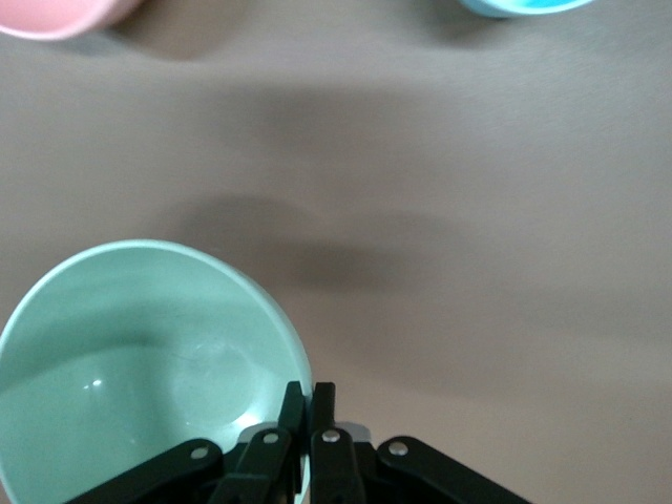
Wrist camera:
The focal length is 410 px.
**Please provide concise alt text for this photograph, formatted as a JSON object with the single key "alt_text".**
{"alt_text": "A black robotic gripper at the rim of a pale green bowl on a grey surface, with parts of a pink and a blue object at the top edge."}

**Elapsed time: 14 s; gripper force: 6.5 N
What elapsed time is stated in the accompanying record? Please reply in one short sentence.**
The stated elapsed time is 14 s.

**Estimate depth: the pale sage green bowl seen at [138, 368].**
0.194 m

**Let me check the distance from the spot at pixel [82, 484] to the pale sage green bowl seen at [138, 368].**
0.051 m

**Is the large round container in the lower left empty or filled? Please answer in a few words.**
It appears empty.

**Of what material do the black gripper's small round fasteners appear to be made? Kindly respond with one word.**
Metal

